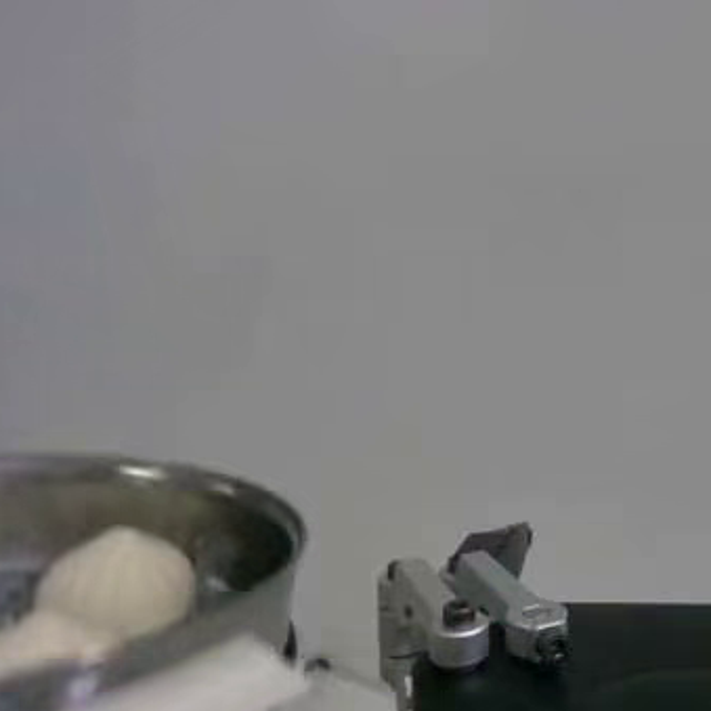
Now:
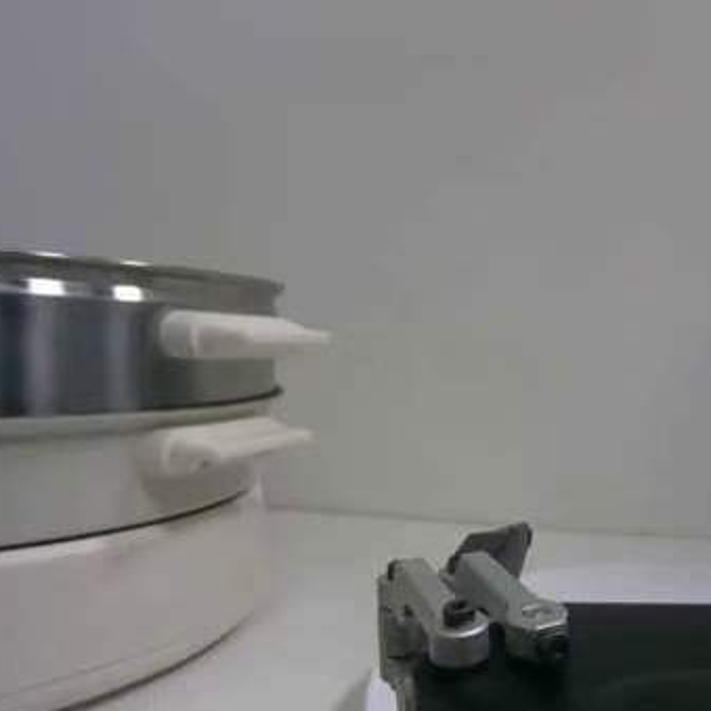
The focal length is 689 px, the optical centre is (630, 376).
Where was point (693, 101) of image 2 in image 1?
out of view
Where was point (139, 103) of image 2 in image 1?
[275, 225]
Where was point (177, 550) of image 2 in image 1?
out of view
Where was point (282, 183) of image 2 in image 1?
[397, 327]
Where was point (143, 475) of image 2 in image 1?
out of view
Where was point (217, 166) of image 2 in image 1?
[337, 300]
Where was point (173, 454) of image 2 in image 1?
out of view
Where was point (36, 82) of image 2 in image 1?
[195, 197]
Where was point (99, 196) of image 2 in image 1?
[232, 317]
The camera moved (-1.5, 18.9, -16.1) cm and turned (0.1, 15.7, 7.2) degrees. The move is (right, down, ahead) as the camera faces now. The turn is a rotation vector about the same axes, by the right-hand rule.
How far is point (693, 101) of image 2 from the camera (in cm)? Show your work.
In image 1: out of view, so can't triangulate
Depth ≈ 67.8 cm
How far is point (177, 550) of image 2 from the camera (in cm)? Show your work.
In image 1: out of view, so can't triangulate
Depth ≈ 36.3 cm
